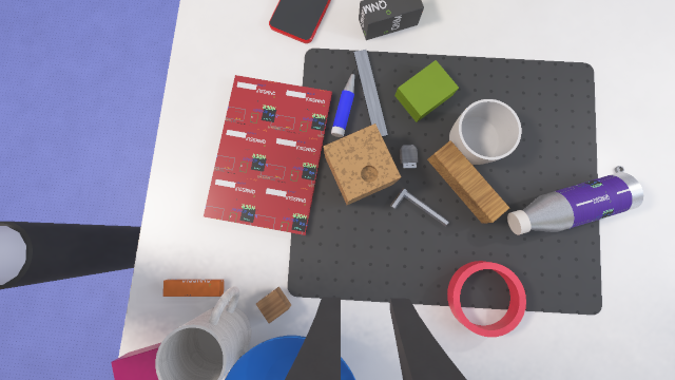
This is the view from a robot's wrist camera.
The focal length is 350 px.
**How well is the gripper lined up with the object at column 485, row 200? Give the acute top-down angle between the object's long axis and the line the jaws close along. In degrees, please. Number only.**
50

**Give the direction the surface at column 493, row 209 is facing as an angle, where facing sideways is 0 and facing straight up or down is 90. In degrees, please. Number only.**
90

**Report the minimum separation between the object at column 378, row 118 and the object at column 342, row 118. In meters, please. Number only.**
0.005

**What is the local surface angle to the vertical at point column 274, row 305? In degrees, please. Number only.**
90

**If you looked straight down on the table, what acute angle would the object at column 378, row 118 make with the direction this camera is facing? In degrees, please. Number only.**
11

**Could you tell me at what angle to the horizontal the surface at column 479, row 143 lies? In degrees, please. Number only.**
0

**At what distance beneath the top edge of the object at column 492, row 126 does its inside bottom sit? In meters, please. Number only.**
0.049

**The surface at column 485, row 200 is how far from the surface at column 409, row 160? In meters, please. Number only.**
0.110

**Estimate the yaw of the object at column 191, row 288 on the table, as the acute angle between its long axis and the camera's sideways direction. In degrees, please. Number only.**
0

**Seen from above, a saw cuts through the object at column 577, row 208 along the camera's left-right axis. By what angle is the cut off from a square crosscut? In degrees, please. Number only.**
75

